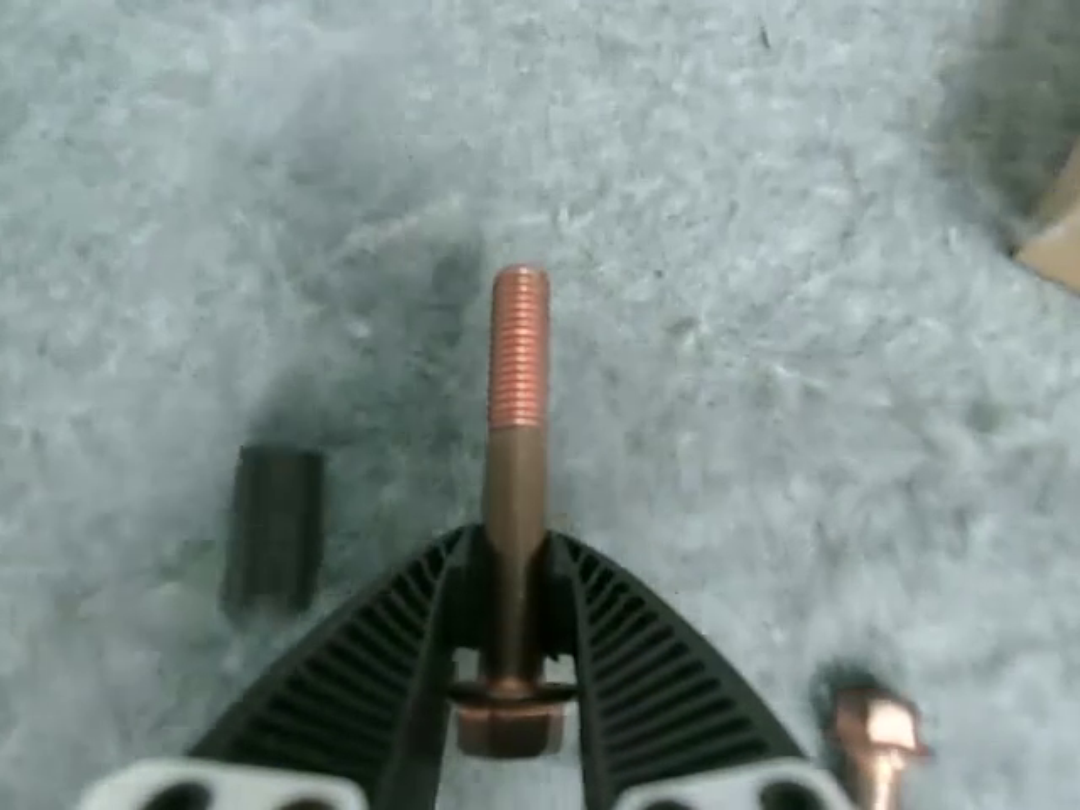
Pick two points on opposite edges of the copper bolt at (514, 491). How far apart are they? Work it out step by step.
Physical size ≈ 8.3 cm
Endpoints: (514, 265), (514, 756)
Size in pixels = 756 - 265 = 491 px
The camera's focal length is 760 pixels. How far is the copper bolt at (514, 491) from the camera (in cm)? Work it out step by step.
Distance from the camera = focal length · physical size / size in pixels = 760 · 8.3 / 491 = 12.8 cm
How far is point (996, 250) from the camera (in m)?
0.175
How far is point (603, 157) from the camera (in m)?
0.192
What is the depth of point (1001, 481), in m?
0.159
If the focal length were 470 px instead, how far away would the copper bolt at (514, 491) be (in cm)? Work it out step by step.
Distance from the camera = focal length · physical size / size in pixels = 470 · 8.3 / 491 = 7.9 cm
